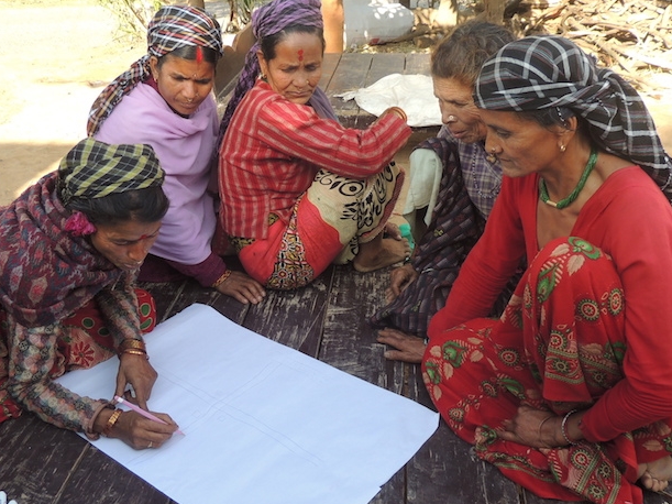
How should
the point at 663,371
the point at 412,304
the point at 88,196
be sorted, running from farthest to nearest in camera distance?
the point at 412,304 → the point at 88,196 → the point at 663,371

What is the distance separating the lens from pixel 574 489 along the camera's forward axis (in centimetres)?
144

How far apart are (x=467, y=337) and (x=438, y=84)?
68cm

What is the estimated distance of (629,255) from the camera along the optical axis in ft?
4.11

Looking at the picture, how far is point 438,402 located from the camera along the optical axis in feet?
5.67

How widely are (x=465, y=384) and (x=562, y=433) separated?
275 millimetres

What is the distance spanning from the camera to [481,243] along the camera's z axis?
1.77 meters

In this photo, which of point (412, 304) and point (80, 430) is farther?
point (412, 304)

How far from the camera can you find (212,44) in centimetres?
204

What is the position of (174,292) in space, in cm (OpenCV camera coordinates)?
(-58, 14, 230)

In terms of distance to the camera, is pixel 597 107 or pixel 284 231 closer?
pixel 597 107

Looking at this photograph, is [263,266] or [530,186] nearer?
[530,186]

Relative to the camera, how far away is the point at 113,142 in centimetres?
207

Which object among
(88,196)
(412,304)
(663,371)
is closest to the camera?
(663,371)

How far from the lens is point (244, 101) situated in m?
2.09

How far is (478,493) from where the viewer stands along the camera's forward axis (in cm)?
149

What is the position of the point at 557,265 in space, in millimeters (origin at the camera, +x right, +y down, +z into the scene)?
(449, 28, 1309)

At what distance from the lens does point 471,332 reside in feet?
5.69

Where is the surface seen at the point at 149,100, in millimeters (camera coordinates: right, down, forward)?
(-613, -496, 2079)

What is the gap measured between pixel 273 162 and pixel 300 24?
1.45 ft

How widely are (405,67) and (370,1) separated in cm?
324

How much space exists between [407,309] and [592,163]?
2.66ft

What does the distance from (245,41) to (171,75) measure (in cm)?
303
